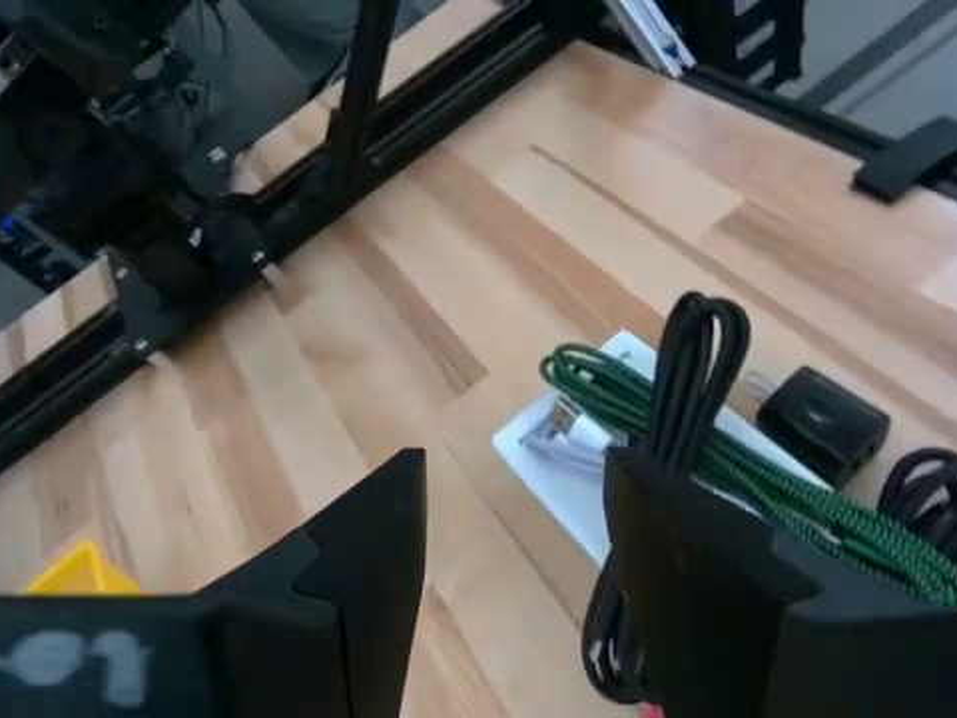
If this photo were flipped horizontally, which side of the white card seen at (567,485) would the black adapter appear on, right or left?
Left.
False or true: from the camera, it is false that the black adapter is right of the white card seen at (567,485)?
False.
